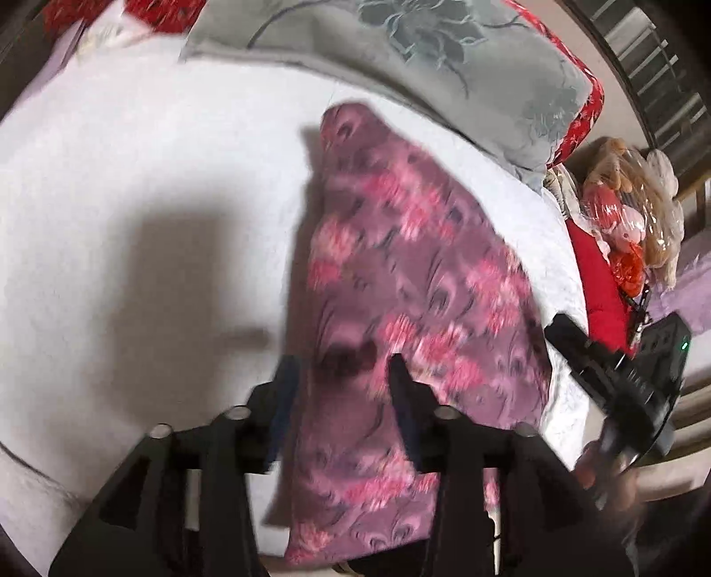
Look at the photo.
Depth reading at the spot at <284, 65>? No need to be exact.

About 26 cm

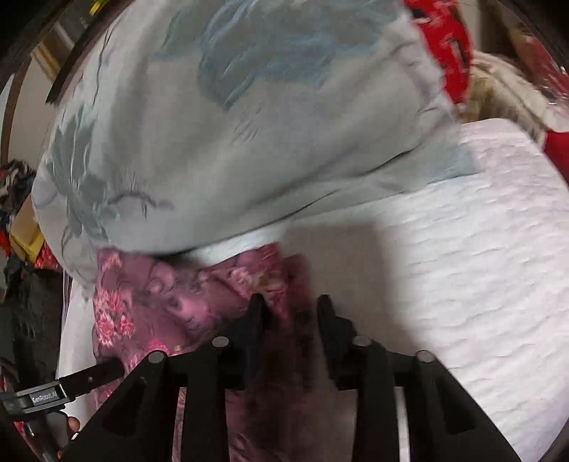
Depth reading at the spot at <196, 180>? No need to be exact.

About 15 cm

